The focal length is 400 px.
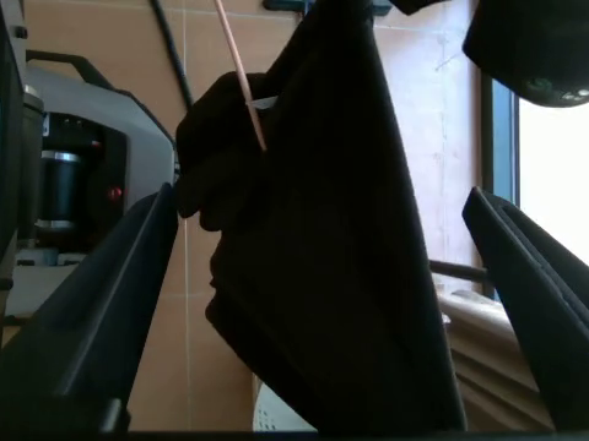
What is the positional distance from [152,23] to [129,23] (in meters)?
0.06

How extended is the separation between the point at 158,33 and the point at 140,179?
1.576ft

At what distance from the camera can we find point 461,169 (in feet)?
4.10

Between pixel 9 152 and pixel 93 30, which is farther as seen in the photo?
pixel 93 30

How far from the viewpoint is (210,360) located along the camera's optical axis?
45.03 inches

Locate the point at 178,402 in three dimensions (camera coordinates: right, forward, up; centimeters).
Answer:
(-33.4, 113.1, -52.5)

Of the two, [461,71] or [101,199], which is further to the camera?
[461,71]

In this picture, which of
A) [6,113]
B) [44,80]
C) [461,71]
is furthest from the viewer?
[461,71]

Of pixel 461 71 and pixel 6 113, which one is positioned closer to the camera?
pixel 6 113

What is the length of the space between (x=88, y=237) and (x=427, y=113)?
1.01 metres

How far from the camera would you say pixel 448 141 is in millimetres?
1236

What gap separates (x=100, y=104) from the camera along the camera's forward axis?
84.6cm

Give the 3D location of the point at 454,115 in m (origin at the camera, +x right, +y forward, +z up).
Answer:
(0.500, 1.236, 0.329)

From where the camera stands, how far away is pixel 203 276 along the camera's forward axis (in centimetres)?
113.6

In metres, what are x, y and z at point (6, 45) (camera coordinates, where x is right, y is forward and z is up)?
(-0.250, 0.337, 0.152)

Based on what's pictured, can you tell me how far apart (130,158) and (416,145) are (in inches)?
32.31

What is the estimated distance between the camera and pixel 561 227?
1273 millimetres

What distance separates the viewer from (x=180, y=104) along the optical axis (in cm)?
111.4

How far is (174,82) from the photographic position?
1.11 m

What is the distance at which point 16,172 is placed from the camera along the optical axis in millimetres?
377

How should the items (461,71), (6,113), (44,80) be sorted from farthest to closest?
(461,71)
(44,80)
(6,113)

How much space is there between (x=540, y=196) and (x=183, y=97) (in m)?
1.17

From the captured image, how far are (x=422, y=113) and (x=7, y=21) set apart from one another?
110.0cm
